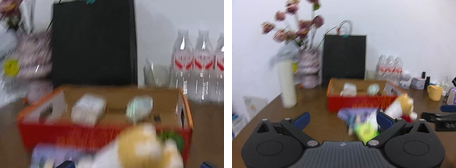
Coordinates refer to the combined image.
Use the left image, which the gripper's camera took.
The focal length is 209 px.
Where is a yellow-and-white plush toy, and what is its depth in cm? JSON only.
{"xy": [137, 162], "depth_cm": 23.4}
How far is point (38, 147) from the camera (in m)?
0.356
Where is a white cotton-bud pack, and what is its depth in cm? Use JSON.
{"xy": [89, 108], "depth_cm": 48.2}
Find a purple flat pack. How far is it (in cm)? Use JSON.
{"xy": [53, 156], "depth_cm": 32.5}
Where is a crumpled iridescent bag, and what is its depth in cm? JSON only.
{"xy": [139, 105], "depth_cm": 48.5}
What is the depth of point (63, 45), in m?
0.561
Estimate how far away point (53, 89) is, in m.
0.612
